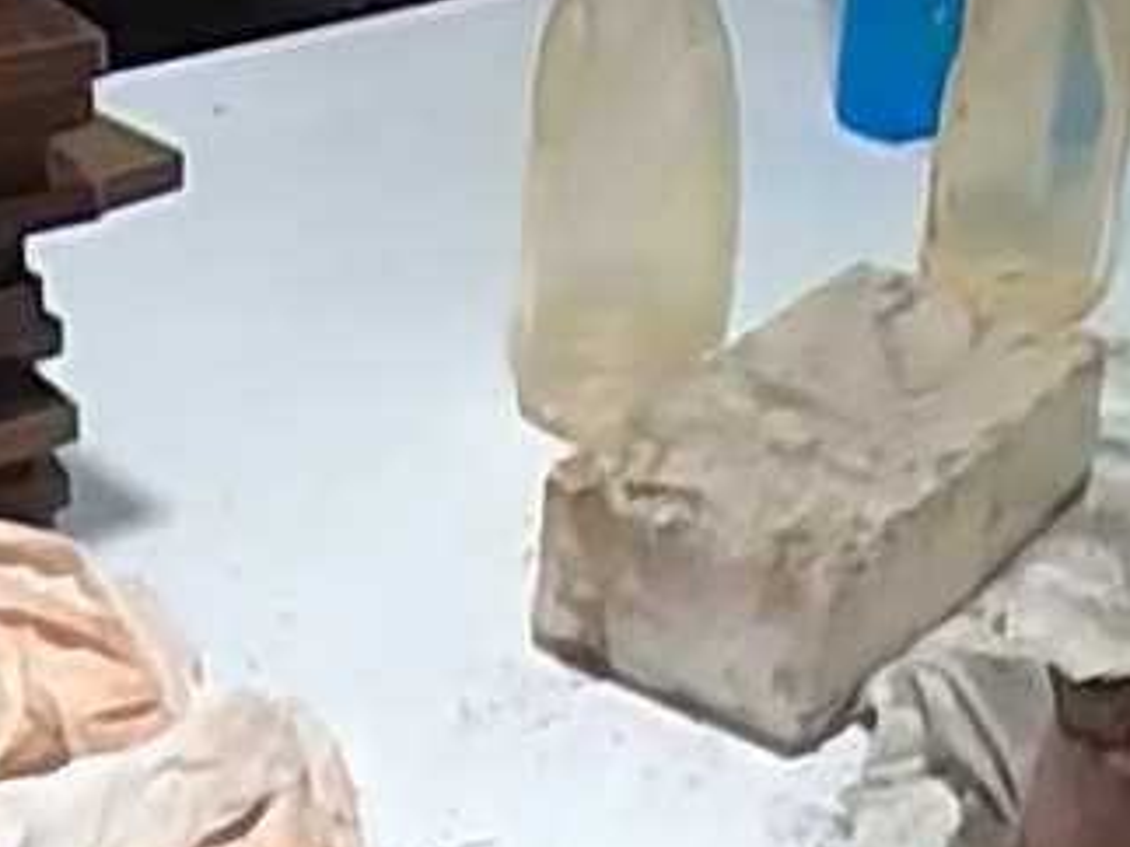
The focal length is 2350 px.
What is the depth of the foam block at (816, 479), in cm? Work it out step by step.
Edge pixels: (690, 714), (1086, 326)
Real size: about 18.2 cm
Size in the image = sqrt((1086 - 690)^2 + (714 - 326)^2) = 554 px
Distance = focal length * real size / size in the image = 2350 * 18.2 / 554 = 77.2 cm
